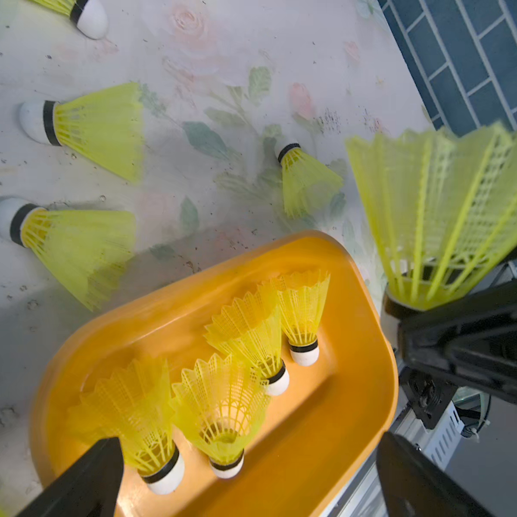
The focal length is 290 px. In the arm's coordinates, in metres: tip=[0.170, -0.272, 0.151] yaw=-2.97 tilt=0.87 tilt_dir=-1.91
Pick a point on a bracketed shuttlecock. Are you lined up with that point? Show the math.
Bracketed shuttlecock: pixel (127, 410)
Going straight down, the gripper lands at: (169, 401)
Error right in the image: about -0.023 m
Error up in the image: about -0.003 m
Image right, in the arm's axes = (cos(yaw), sin(yaw)) = (cos(-2.97), sin(-2.97)) = (-0.985, -0.171)
Image up, in the arm's axes = (-sin(yaw), cos(yaw)) = (0.171, -0.985)
Move = error right * image right + error up * image up = -0.023 * (-0.985, -0.171) + (-0.003) * (0.171, -0.985) = (0.022, 0.007) m
New position = tip + move = (0.170, -0.272) + (0.022, 0.007) = (0.192, -0.265) m
Length of the move = sqrt(0.022^2 + 0.007^2) = 0.023 m
Lined up (within 0.02 m)? 0.023 >= 0.02, so no
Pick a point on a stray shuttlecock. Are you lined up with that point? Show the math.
Stray shuttlecock: pixel (95, 124)
Going straight down, the gripper lands at: (169, 401)
Error right in the image: about -0.059 m
Error up in the image: about 0.169 m
Image right, in the arm's axes = (cos(yaw), sin(yaw)) = (cos(-2.97), sin(-2.97)) = (-0.985, -0.171)
Image up, in the arm's axes = (-sin(yaw), cos(yaw)) = (0.171, -0.985)
Move = error right * image right + error up * image up = -0.059 * (-0.985, -0.171) + 0.169 * (0.171, -0.985) = (0.087, -0.156) m
New position = tip + move = (0.170, -0.272) + (0.087, -0.156) = (0.257, -0.428) m
Length of the move = sqrt(0.087^2 + (-0.156)^2) = 0.179 m
Lined up (within 0.02 m)? 0.179 >= 0.02, so no
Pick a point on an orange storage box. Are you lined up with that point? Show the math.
Orange storage box: pixel (328, 421)
Going straight down, the gripper lands at: (169, 401)
Error right in the image: about 0.147 m
Error up in the image: about -0.028 m
Image right, in the arm's axes = (cos(yaw), sin(yaw)) = (cos(-2.97), sin(-2.97)) = (-0.985, -0.171)
Image up, in the arm's axes = (-sin(yaw), cos(yaw)) = (0.171, -0.985)
Move = error right * image right + error up * image up = 0.147 * (-0.985, -0.171) + (-0.028) * (0.171, -0.985) = (-0.150, 0.002) m
New position = tip + move = (0.170, -0.272) + (-0.150, 0.002) = (0.020, -0.270) m
Length of the move = sqrt((-0.150)^2 + 0.002^2) = 0.150 m
Lined up (within 0.02 m)? 0.150 >= 0.02, so no
